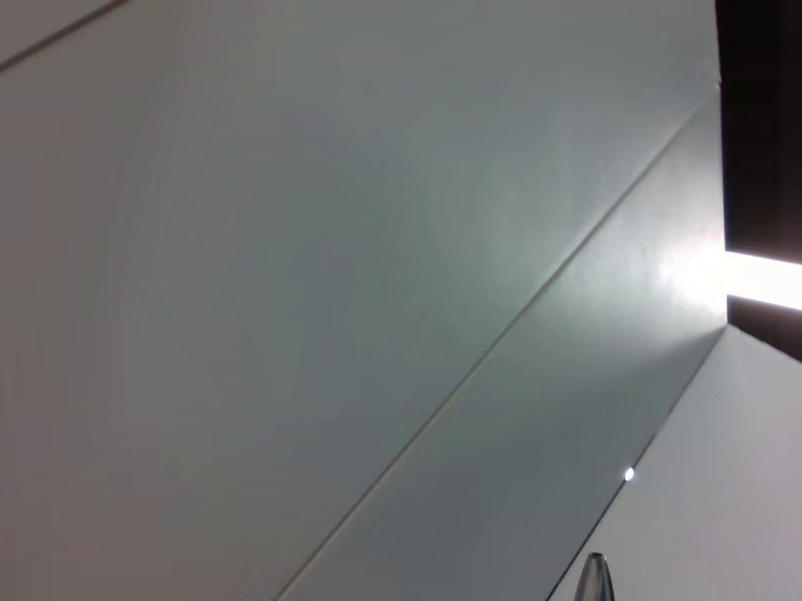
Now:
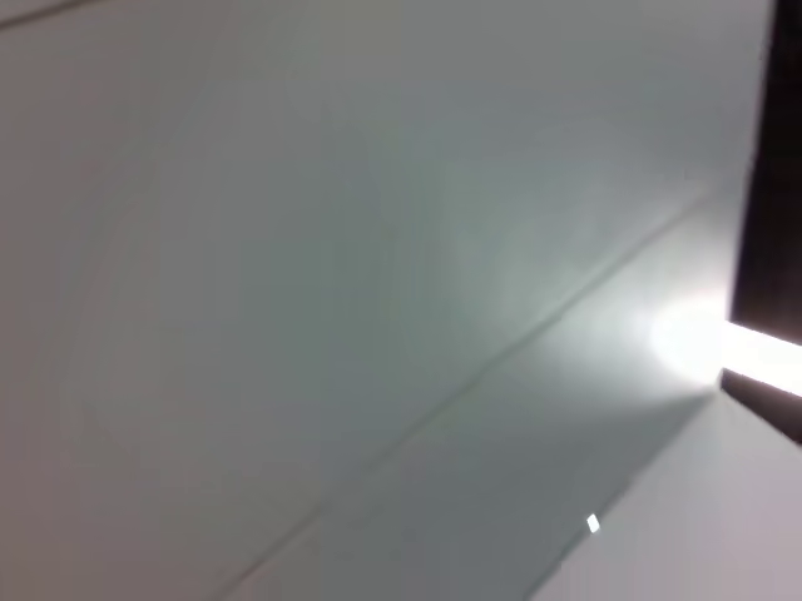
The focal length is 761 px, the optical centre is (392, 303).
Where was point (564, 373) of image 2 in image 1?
[571, 334]
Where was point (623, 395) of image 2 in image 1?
[634, 344]
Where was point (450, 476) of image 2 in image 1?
[475, 455]
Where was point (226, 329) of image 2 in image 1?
[222, 353]
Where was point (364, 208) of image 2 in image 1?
[338, 208]
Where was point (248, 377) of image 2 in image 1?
[254, 396]
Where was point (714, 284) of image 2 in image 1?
[708, 217]
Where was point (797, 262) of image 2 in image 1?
[790, 179]
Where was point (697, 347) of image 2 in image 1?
[700, 284]
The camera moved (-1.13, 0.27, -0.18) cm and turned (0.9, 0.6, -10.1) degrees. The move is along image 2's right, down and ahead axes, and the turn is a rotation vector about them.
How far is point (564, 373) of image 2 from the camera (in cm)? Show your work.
In image 1: (571, 334)
Lens distortion: small
With the camera's turn undone = (571, 334) rotated by (-0.9, -0.6, 10.1) degrees = (554, 376)
Shift in x = 554 - 564 = -10 px
Pixels from centre = 554 - 392 = 162 px
Depth = (focal length * move right - pixels from centre * move ahead) / shift = (761 * (-1.13) - 162 * (-0.18)) / (-10) = (-859.93 - (-29.16)) / (-10) = -830.77 / (-10) = 83.1 cm
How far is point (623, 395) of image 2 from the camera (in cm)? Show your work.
In image 1: (634, 344)
Lens distortion: small
With the camera's turn undone = (634, 344) rotated by (-0.9, -0.6, 10.1) degrees = (614, 397)
Shift in x = 614 - 623 = -9 px, too small to triangulate
Depth by eye ~ 95.5 cm
